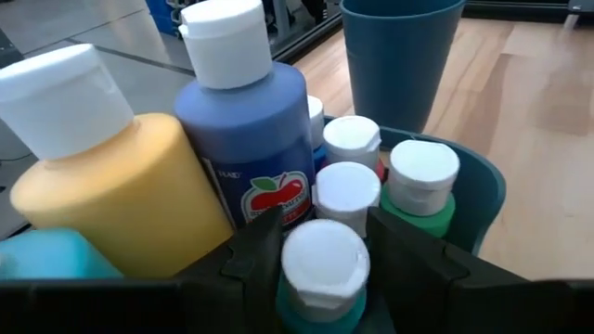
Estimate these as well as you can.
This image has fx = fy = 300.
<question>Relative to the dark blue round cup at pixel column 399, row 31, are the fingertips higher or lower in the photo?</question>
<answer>Lower.</answer>
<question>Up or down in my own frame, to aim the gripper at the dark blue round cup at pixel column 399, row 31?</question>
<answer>Up.</answer>
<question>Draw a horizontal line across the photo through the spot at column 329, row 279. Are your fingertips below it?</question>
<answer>No.</answer>
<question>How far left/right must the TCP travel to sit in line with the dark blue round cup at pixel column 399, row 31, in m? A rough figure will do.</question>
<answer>Right by 0.05m.</answer>
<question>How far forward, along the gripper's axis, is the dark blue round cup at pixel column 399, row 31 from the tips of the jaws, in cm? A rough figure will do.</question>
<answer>11cm.</answer>
